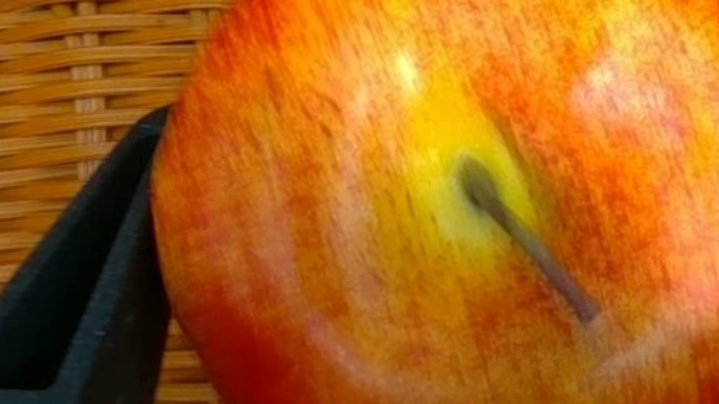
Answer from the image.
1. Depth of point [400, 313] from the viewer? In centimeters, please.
7.8 cm.
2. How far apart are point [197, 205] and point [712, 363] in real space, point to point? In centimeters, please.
5.0 cm.
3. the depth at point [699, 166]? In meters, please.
0.075 m.
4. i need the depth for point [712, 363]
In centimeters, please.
7.7 cm.
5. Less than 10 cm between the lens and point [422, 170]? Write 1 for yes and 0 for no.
1
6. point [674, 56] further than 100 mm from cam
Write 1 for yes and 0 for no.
0
